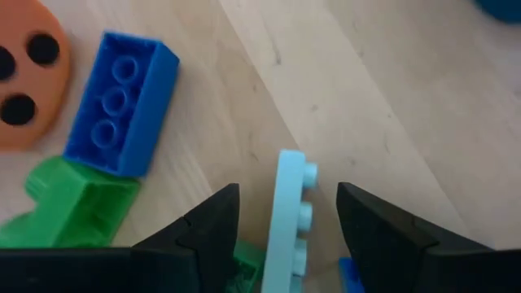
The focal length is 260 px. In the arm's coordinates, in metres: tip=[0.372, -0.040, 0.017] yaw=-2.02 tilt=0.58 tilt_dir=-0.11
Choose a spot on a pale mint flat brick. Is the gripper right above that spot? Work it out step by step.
Pale mint flat brick: pixel (291, 228)
Spot straight below the gripper: (286, 192)
Offset right in the picture ≈ 0.003 m
Offset up in the picture ≈ -0.013 m
Picture right, in the arm's axes = (cos(yaw), sin(yaw)) = (cos(-2.02), sin(-2.02)) = (-0.434, -0.901)
Picture up, in the arm's axes = (-sin(yaw), cos(yaw)) = (0.901, -0.434)
Move = offset right · picture right + offset up · picture up = 0.003 · (-0.434, -0.901) + (-0.013) · (0.901, -0.434) = (-0.013, 0.003) m
Goal = tip + move = (0.372, -0.040) + (-0.013, 0.003) = (0.359, -0.037) m
Length of the move = √((-0.013)² + 0.003²) = 0.013 m
Lined up (within 0.02 m)? 0.013 < 0.02, so yes
